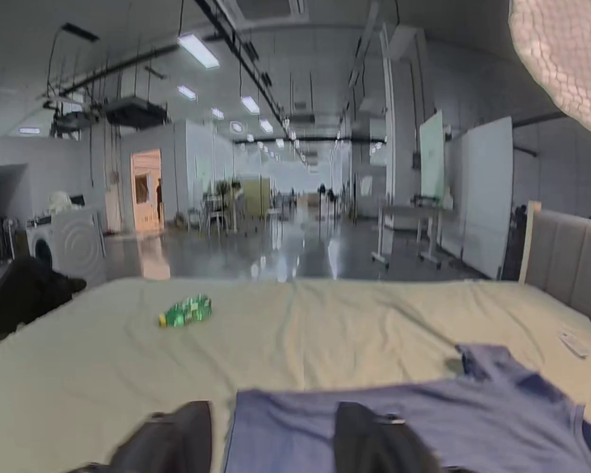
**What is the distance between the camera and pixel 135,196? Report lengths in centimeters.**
683.3 cm.

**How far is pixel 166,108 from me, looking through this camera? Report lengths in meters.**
6.700 m.

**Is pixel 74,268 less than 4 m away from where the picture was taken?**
Yes.

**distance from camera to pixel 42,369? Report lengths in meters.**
0.380 m.

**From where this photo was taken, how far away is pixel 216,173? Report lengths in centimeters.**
755.6 cm.

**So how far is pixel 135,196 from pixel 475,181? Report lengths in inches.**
307.7 in.

